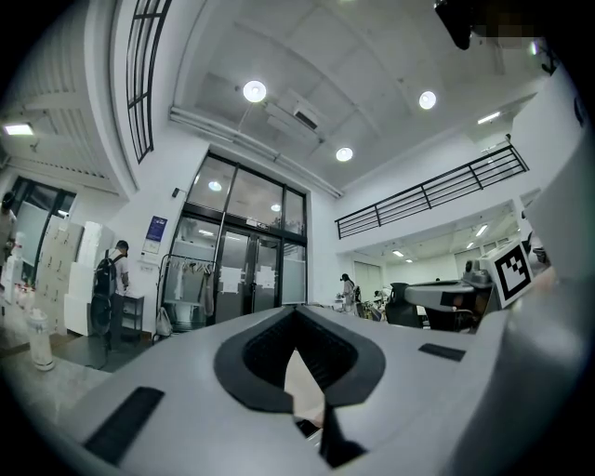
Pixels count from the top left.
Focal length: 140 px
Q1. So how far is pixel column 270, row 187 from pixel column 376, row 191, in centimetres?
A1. Best guess: 326.8 cm.

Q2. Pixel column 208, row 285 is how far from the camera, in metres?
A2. Looks like 1.920 m.

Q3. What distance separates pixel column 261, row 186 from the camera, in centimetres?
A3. Maybe 378.6 cm.

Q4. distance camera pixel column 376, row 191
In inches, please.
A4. Roughly 151.9 in.

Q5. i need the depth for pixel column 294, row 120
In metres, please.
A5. Approximately 2.881 m.

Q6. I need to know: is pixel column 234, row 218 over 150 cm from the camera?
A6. Yep

